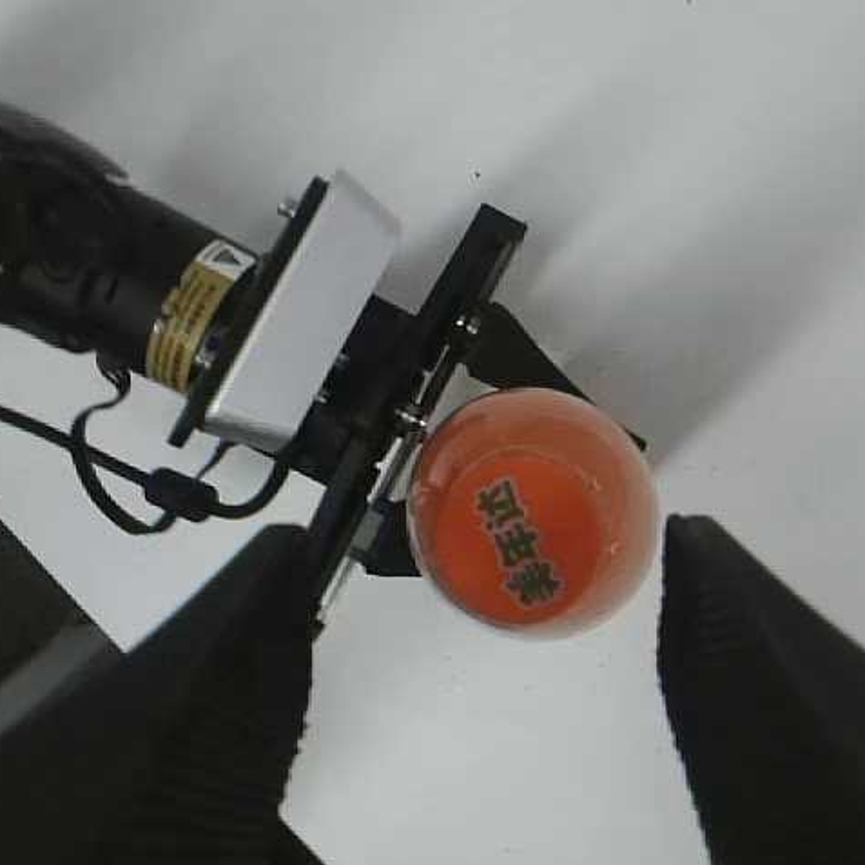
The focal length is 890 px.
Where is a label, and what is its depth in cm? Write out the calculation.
Location: (194, 300)
Endpoints: (157, 379), (229, 245)
Span in pixels = sqrt((229 - 157)**2 + (379 - 245)**2) = 152 px
True span ~ 5.0 cm
Depth = focal length * true span / span in pixels = 890 * 5.0 / 152 = 29.3 cm
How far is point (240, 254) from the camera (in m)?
0.299
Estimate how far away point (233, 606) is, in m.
0.094
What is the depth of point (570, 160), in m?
0.391
